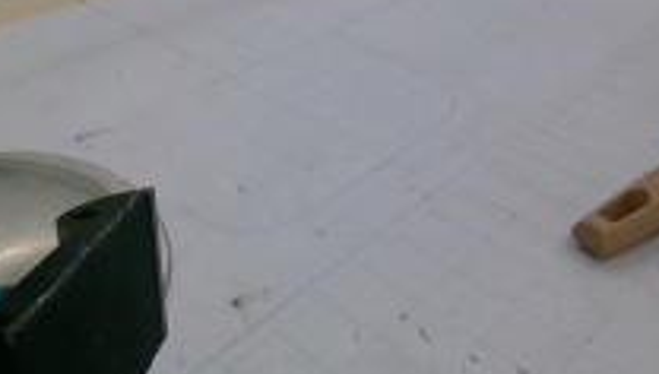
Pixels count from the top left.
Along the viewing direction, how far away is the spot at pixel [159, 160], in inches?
11.1 in from the camera.

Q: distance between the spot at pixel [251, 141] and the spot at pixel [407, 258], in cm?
Roughly 9.4 cm in a straight line.

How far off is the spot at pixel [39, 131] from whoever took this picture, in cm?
Depth: 29.9 cm.

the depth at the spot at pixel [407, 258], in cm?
Maybe 23.8 cm.

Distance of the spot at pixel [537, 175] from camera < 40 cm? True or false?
true

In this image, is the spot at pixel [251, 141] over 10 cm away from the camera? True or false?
true

